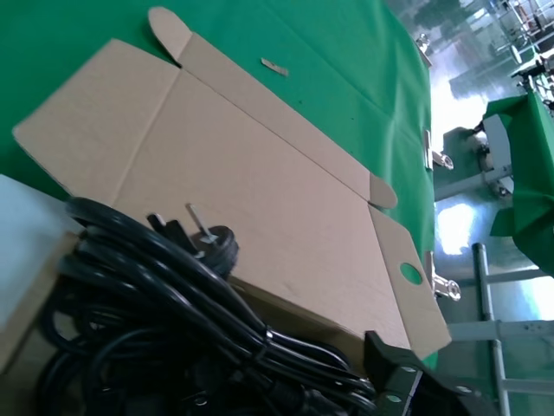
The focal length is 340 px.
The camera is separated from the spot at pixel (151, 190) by 0.185 meters.
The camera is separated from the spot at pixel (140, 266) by 0.140 meters.
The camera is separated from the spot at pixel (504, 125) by 1.403 meters.
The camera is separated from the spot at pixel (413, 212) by 0.435 meters.
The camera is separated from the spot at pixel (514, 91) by 4.590 meters.
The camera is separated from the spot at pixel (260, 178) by 0.257 meters.
